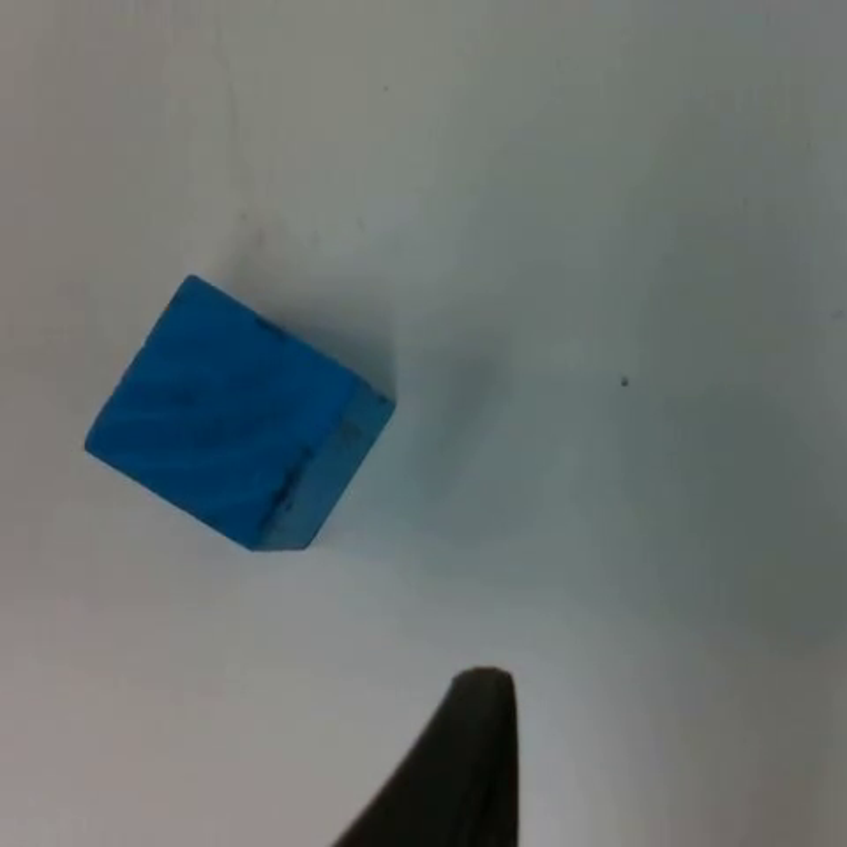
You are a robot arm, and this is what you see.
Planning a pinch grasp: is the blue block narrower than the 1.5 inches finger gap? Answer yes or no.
no
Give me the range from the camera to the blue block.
10.1 inches
